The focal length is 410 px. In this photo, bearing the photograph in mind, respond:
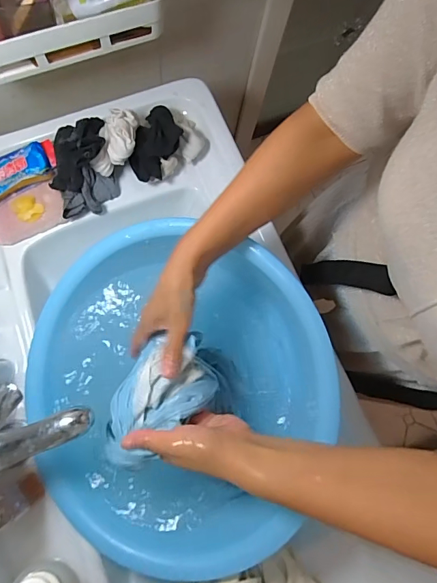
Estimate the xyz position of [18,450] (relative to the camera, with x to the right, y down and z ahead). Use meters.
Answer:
(-0.200, 0.150, 0.444)

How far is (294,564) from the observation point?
54.6 centimetres

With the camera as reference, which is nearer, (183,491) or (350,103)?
(350,103)

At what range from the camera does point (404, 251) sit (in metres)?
0.299

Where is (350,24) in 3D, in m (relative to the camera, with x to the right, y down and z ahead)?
(0.356, -0.716, 0.988)

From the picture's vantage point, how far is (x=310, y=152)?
0.379m

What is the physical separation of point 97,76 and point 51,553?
68.1 cm

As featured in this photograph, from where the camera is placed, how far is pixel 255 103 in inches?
37.69

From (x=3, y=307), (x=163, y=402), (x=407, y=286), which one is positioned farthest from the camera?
(x=3, y=307)

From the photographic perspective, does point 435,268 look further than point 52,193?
No

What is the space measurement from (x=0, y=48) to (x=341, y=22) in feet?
3.028

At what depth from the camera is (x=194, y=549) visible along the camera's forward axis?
50.0 centimetres

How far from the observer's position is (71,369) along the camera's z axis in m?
0.565

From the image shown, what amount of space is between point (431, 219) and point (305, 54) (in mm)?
991

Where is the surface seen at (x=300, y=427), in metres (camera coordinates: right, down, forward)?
(0.103, 0.161, 0.571)

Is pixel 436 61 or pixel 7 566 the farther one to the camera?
pixel 7 566

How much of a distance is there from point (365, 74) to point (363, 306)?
0.282 metres

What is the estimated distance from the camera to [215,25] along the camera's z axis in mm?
644

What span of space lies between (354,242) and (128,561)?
1.411 feet

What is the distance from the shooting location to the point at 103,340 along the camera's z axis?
1.876 feet

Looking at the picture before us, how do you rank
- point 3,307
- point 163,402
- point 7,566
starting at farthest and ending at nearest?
point 3,307 > point 7,566 > point 163,402

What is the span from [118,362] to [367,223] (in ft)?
1.193

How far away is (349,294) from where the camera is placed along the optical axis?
1.707 ft
